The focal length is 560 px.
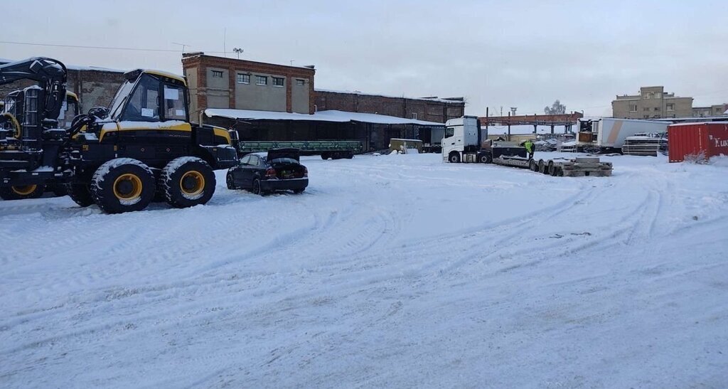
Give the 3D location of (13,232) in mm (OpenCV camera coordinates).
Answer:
(-5812, 637, 9367)

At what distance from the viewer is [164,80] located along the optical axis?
12.5m

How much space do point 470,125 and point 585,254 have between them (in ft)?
79.3

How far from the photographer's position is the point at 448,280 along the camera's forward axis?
6766mm

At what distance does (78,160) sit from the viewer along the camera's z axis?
38.5 feet

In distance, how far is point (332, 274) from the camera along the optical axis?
7.08 metres

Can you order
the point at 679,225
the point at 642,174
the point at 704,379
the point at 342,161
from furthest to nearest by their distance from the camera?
the point at 342,161, the point at 642,174, the point at 679,225, the point at 704,379

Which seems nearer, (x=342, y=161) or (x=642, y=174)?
(x=642, y=174)

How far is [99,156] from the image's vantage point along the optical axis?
11.9m

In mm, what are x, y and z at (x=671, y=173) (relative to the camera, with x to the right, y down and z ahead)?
(11518, -772, 21141)

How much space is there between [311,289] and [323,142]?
104 ft

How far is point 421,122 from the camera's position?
5462 cm

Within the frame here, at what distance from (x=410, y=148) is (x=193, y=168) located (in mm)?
34364

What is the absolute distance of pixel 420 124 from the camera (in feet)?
177

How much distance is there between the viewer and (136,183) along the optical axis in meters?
11.9

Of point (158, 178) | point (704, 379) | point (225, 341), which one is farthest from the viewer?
point (158, 178)

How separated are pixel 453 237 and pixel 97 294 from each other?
555cm

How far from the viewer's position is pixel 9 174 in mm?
11039

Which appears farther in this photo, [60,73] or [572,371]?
[60,73]

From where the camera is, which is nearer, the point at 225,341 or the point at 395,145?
the point at 225,341

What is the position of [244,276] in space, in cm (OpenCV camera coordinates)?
(-146, 100, 692)

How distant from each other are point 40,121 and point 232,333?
349 inches

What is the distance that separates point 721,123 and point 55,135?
25.4 m
